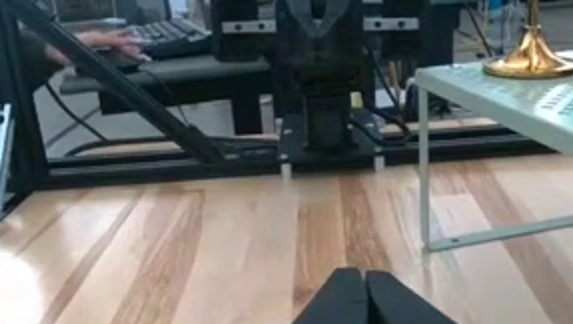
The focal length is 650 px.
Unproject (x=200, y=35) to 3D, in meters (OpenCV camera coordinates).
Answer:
(-0.164, -0.243, 1.272)

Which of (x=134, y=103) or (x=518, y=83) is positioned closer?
(x=518, y=83)

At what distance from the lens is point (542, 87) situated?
40.7 cm

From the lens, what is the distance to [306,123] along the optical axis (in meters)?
0.758

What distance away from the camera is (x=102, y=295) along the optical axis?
518 millimetres

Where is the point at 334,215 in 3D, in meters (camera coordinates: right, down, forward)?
(0.047, 0.051, 0.627)

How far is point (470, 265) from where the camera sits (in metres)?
0.505

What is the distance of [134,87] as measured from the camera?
0.745m

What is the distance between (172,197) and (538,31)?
418 mm

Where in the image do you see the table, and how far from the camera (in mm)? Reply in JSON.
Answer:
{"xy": [162, 303], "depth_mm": 495}

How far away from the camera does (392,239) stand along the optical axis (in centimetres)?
56.6

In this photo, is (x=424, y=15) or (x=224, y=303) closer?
(x=224, y=303)

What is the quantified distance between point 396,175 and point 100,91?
1.350ft

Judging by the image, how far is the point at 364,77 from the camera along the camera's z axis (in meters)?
0.746

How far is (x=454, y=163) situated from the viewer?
0.735 metres

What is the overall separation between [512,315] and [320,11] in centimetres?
30.0

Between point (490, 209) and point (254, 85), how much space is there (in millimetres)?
609

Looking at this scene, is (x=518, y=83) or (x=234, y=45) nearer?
(x=518, y=83)
